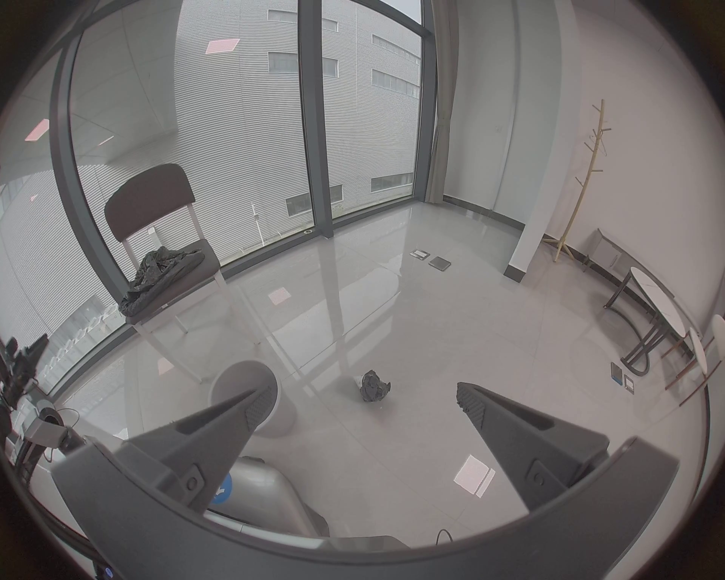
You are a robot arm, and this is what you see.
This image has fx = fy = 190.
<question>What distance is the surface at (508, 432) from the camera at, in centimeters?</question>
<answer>Around 5 centimeters.</answer>
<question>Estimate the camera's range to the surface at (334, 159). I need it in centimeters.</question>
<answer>I'd estimate 138 centimeters.</answer>
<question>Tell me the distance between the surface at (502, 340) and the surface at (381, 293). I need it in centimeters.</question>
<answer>The distance is about 69 centimeters.</answer>
